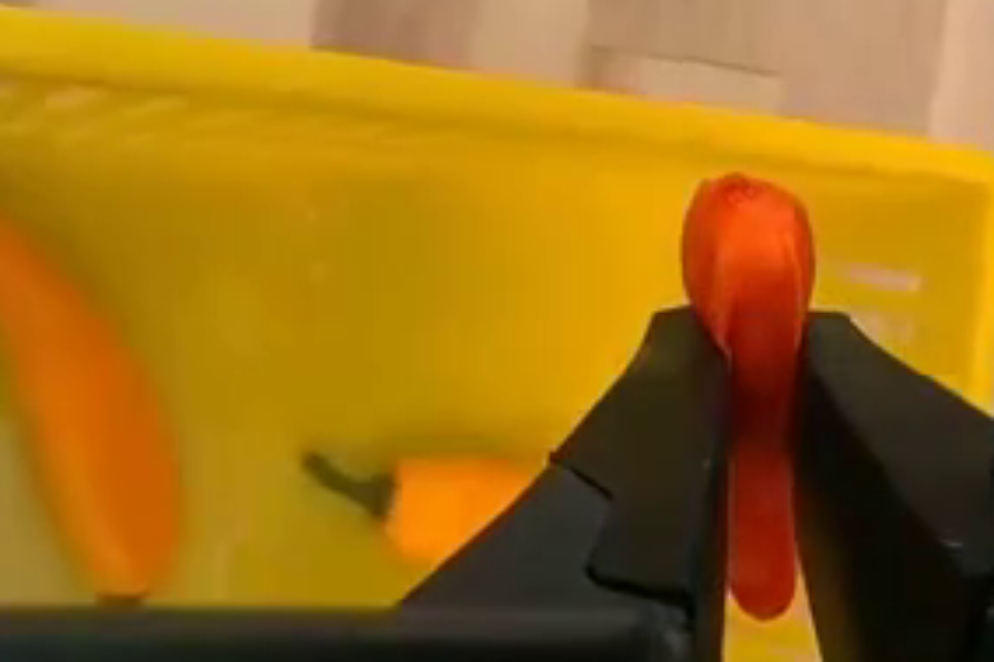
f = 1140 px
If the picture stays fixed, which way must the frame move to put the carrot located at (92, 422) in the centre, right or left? Left.
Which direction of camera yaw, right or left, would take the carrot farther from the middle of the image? Right.
